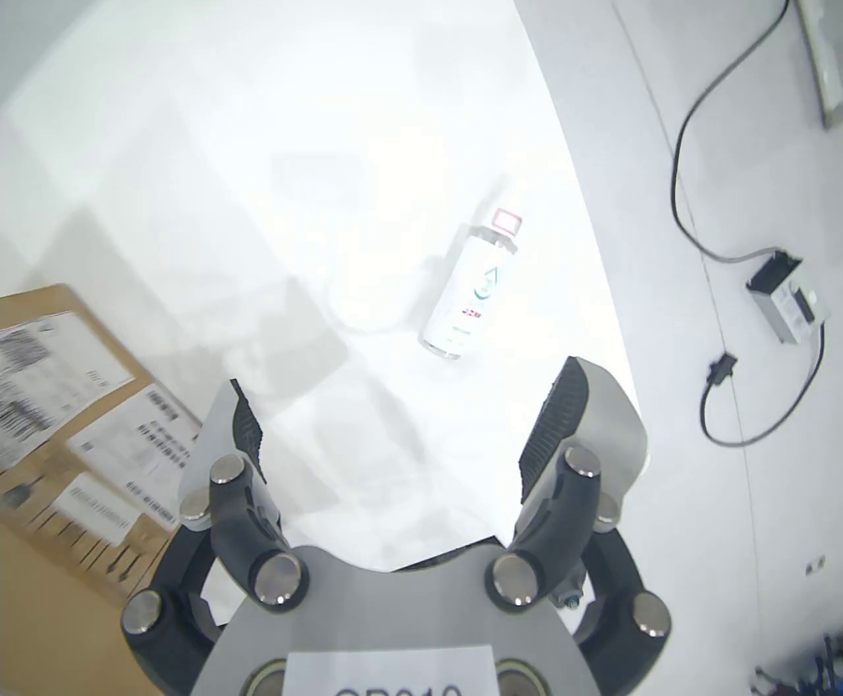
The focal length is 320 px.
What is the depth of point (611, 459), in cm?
7.7
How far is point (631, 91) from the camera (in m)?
0.660
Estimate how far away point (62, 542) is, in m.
0.165
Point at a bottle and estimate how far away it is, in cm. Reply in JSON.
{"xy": [473, 290], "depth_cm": 23.0}
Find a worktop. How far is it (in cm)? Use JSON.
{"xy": [330, 163], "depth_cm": 23.1}
